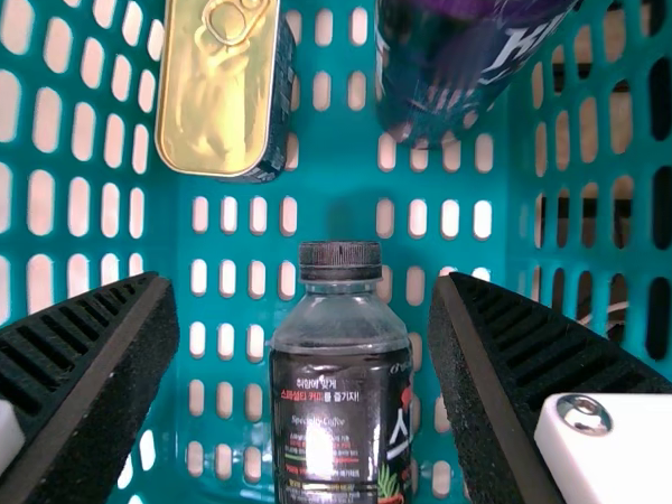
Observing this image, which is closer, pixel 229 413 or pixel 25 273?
pixel 25 273

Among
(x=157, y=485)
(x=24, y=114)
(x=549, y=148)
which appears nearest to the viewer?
(x=24, y=114)

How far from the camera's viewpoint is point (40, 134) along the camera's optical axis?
172mm

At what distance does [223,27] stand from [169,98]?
42mm

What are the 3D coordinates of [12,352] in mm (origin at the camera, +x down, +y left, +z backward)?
(19, 62, -83)

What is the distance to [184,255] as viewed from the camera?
0.259 m

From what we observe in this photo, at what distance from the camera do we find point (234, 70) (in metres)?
0.205

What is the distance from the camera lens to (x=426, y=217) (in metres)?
0.247

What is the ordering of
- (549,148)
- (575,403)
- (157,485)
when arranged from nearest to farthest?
(575,403) → (549,148) → (157,485)

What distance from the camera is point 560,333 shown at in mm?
91

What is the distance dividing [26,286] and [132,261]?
61 mm

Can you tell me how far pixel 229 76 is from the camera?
0.205 m

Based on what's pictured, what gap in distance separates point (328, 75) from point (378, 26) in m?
0.109

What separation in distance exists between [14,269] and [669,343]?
0.225 metres

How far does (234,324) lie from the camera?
0.258 m

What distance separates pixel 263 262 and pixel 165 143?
8.5 cm

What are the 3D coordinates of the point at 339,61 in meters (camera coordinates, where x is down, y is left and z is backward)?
(-0.109, -0.002, -0.248)

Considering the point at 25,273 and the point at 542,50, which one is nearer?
the point at 25,273

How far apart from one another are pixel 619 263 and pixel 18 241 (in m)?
0.221

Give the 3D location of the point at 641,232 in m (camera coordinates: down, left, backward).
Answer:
(-0.006, -0.100, -0.142)

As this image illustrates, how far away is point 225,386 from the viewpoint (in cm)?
26.0

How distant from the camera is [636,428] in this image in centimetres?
6.2

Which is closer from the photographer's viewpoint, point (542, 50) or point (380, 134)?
point (542, 50)
